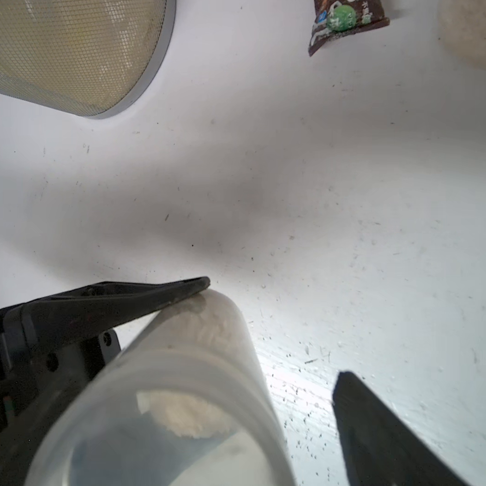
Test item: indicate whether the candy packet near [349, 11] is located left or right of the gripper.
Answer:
The side of the gripper that the candy packet near [349, 11] is on is the right.
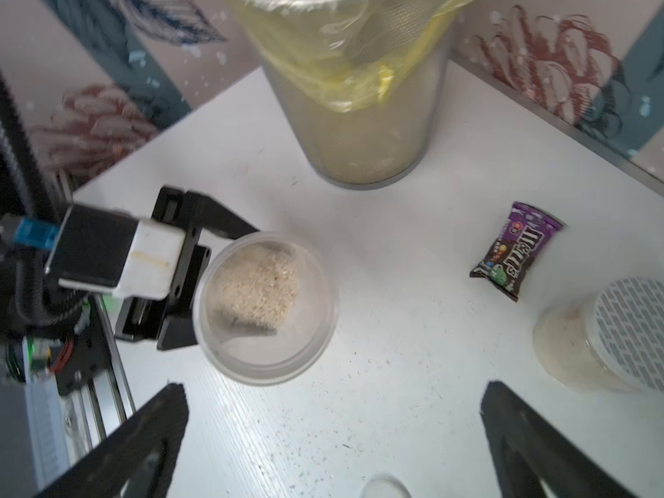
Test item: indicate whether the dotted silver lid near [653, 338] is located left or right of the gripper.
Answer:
The side of the gripper that the dotted silver lid near [653, 338] is on is the right.
